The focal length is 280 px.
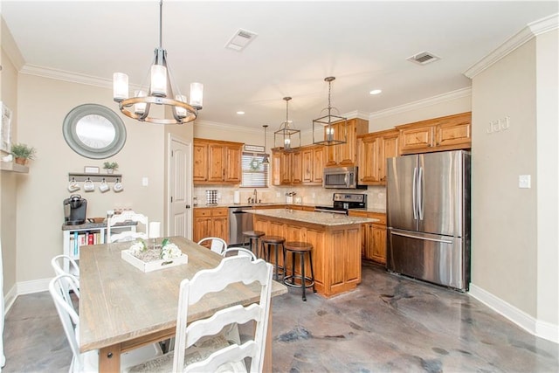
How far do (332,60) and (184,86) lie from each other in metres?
2.08

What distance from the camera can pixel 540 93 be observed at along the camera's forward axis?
7.98 feet

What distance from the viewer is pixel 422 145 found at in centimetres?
413

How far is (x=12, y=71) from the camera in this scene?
3.04 m

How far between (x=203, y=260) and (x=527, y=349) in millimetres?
2633

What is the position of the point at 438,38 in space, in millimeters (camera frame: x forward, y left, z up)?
(2664, -1526, 1413)

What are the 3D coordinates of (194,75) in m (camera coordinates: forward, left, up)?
(3.54, 1.08, 1.41)

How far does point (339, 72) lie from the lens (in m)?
3.42

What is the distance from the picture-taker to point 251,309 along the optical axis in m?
1.24

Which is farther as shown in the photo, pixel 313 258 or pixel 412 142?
pixel 412 142

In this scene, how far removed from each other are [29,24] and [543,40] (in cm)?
452

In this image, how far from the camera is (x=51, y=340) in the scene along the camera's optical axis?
2.31m

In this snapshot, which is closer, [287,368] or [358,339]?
[287,368]

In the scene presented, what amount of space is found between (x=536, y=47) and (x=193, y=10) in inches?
117

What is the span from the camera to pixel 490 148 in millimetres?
3068

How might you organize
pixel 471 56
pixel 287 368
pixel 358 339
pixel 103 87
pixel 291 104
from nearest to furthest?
pixel 287 368 → pixel 358 339 → pixel 471 56 → pixel 103 87 → pixel 291 104

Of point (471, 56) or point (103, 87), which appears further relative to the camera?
point (103, 87)

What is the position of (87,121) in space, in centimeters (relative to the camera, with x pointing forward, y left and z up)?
(365, 251, 85)

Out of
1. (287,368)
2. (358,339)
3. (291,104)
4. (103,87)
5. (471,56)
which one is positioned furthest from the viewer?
(291,104)

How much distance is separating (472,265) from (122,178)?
15.3ft

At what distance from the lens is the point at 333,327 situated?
2549mm

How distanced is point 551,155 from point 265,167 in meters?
5.49

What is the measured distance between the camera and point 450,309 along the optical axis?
116 inches
